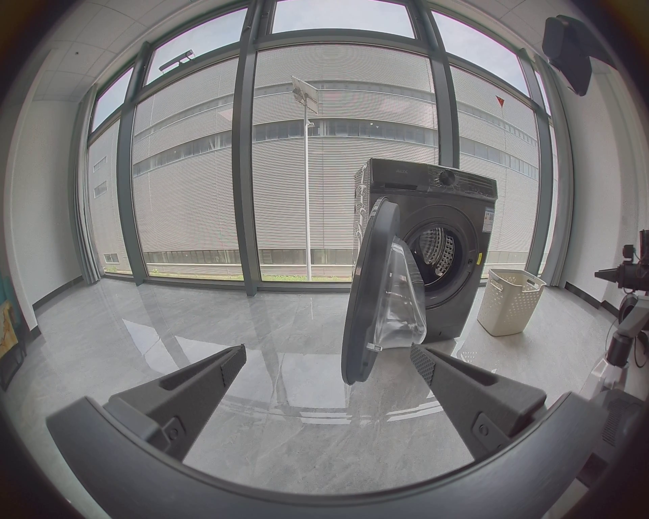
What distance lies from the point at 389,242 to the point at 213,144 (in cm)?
150.7

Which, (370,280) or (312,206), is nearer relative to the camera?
(370,280)

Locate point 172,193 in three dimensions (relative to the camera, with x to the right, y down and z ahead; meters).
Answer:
(-1.334, -0.575, 1.188)

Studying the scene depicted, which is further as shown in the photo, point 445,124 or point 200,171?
point 200,171

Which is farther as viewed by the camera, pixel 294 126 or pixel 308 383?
pixel 294 126

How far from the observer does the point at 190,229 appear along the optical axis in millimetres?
1303

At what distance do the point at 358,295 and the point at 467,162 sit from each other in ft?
4.842

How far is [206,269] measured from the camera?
1.432 meters

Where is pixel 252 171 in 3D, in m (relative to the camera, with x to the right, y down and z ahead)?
(-0.524, -0.646, 1.157)

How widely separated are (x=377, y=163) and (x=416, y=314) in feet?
1.599

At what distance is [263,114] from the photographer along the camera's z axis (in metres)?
1.016

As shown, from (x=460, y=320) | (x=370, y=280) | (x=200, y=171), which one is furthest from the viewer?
(x=200, y=171)

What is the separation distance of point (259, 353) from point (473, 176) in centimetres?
123.0

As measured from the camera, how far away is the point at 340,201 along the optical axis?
1.221 metres

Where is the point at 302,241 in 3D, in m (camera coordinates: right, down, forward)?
(-0.164, -0.132, 1.326)

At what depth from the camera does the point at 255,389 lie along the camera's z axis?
58.4cm

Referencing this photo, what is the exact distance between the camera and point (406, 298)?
0.993 feet

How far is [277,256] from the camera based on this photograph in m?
1.372

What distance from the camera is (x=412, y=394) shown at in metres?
0.540

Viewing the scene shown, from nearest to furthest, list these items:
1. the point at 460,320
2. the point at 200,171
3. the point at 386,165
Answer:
1. the point at 386,165
2. the point at 460,320
3. the point at 200,171

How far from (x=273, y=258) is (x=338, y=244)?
1.719ft

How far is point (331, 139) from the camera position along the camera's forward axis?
1.079m

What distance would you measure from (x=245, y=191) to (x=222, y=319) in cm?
87.6
